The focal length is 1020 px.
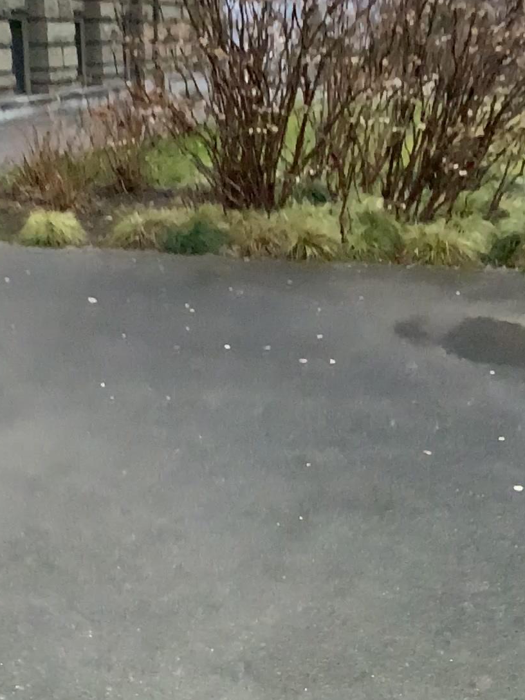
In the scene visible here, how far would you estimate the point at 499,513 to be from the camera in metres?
3.48

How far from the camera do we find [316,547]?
3223mm

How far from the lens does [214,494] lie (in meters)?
3.57

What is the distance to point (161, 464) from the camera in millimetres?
3777

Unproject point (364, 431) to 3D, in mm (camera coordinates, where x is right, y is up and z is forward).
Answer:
(407, -326, 4154)

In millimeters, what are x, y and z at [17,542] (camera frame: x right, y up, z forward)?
(-752, -589, 3144)

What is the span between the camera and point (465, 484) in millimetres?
3703

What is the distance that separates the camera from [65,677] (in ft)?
8.27

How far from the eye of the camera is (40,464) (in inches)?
146

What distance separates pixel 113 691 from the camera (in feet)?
8.15

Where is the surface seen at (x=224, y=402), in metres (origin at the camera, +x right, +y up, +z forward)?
(-0.16, -0.22, 4.39)

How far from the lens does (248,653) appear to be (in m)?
2.66
